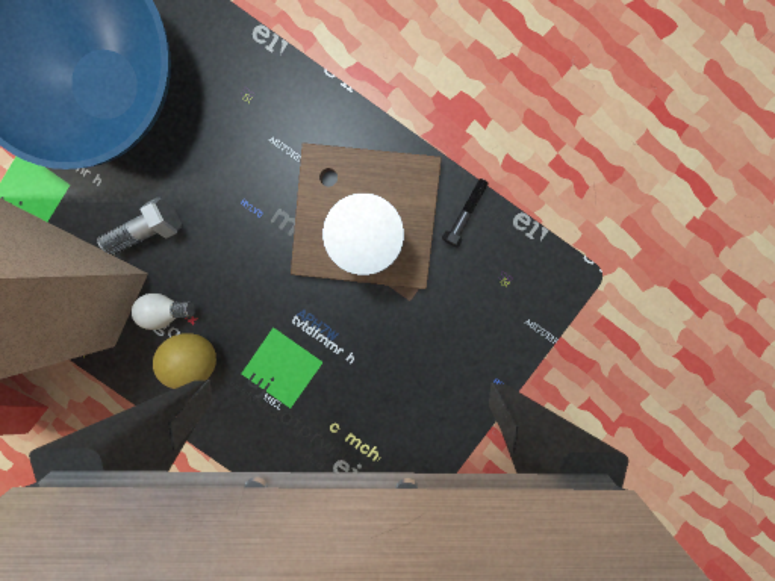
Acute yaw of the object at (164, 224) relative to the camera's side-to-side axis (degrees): 25°
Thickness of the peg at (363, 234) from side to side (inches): 2 in
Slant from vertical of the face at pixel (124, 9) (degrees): 52°
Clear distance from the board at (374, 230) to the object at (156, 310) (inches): 3 in
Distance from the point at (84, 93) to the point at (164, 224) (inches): 5 in
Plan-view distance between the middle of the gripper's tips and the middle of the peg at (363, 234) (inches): 3 in
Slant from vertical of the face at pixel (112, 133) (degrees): 58°
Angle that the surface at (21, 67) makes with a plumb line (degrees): 55°
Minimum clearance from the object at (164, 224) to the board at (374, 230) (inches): 3 in
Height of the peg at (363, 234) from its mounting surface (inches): 2 in
